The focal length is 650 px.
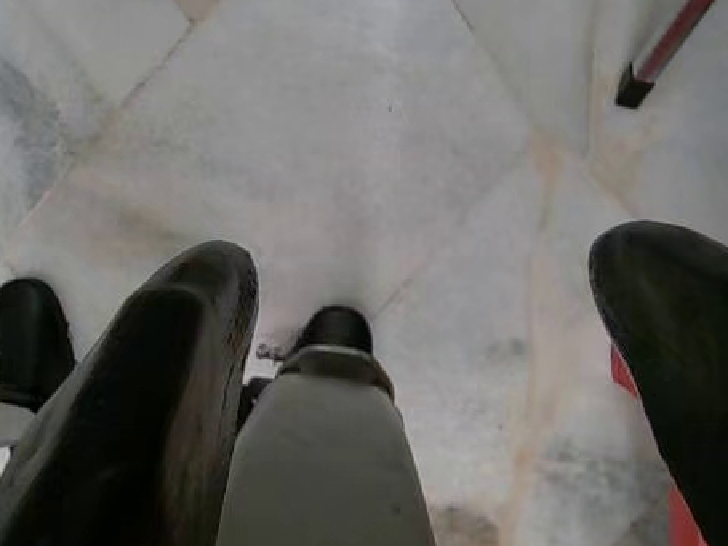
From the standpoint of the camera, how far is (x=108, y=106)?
611mm

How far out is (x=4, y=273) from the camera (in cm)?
62.4

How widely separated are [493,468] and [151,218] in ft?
1.35

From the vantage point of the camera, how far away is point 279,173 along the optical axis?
2.035 feet

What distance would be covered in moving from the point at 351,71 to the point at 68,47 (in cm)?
28.0

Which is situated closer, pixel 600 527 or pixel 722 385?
pixel 722 385

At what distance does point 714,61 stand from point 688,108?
4.9cm

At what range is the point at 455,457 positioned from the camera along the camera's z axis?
64.6cm

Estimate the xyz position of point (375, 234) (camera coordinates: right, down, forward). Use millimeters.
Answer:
(10, -37, 627)

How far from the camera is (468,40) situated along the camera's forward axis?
0.61 metres

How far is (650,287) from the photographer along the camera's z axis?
8.7 centimetres

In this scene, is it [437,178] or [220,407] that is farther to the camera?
[437,178]

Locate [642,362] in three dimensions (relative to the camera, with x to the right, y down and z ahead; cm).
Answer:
(3.7, 1.2, 9.1)

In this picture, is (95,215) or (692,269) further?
(95,215)

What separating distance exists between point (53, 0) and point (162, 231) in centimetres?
25.2

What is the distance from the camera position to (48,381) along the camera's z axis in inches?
23.25

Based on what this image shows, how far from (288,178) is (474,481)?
342 millimetres

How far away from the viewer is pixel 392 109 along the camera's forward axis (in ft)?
2.02

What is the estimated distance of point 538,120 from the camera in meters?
0.62

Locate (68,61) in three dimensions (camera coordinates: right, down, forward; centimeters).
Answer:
(-29.1, -20.7, 60.7)

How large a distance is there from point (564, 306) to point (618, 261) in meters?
0.56
